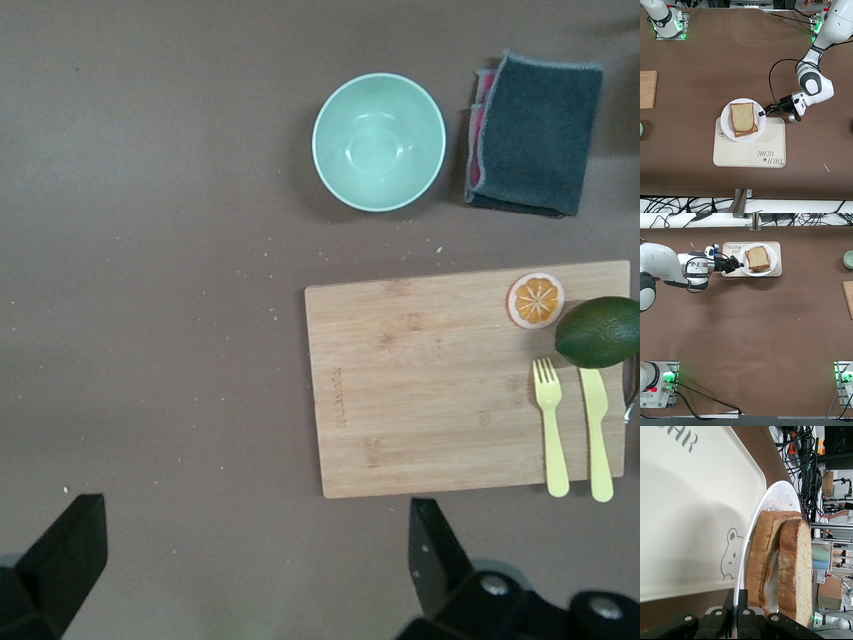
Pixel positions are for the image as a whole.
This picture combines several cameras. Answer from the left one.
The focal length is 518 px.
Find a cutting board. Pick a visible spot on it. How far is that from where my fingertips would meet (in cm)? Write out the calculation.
Where the fingertips would meet: pixel (262, 509), depth ≈ 16.4 cm
Cutting board: pixel (467, 382), depth ≈ 54.3 cm
Ahead = object depth - fingertip depth = 54.3 - 16.4 = 37.9 cm
Right of the fingertips ≈ 19.0 cm
Down from the fingertips ≈ 0.3 cm
Total distance = sqrt(ahead^2 + right^2 + down^2) = sqrt(37.9^2 + 19.0^2 + 0.3^2) = 42.4 cm
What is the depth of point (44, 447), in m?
0.593
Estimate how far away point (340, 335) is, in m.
0.539
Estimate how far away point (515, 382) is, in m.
0.541
